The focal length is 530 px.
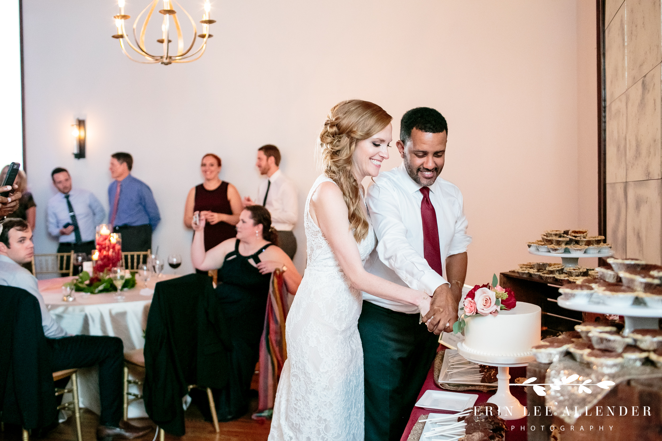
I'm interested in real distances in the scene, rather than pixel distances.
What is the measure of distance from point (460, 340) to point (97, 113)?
5580mm

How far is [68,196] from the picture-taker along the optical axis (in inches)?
227

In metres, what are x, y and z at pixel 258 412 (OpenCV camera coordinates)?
(-0.46, 1.22, 3.34)

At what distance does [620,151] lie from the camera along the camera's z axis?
2826 mm

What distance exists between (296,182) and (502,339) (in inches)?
178

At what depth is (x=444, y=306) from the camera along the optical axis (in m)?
1.55

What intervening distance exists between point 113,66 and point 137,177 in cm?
132

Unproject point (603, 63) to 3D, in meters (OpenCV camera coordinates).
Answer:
(1.68, -0.97, 3.24)

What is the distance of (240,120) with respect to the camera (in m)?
5.87

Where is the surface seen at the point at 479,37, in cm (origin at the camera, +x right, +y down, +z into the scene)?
(143, -176, 505)

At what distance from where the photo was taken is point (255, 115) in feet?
19.1

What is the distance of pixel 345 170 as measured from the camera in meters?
1.86

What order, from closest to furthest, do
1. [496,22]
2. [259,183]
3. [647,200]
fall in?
[647,200], [496,22], [259,183]

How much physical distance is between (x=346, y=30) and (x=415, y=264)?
14.2 ft

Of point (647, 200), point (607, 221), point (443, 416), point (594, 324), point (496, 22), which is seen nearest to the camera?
point (594, 324)

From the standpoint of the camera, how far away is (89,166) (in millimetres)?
6188

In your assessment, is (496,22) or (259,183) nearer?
(496,22)

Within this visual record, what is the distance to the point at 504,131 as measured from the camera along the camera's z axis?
504 cm

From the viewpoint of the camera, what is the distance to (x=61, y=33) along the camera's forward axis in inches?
243

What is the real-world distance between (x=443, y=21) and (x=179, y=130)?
3.11 meters

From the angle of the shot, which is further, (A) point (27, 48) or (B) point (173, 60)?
(A) point (27, 48)

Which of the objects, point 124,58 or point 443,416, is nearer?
point 443,416

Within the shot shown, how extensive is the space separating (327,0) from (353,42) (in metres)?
0.55
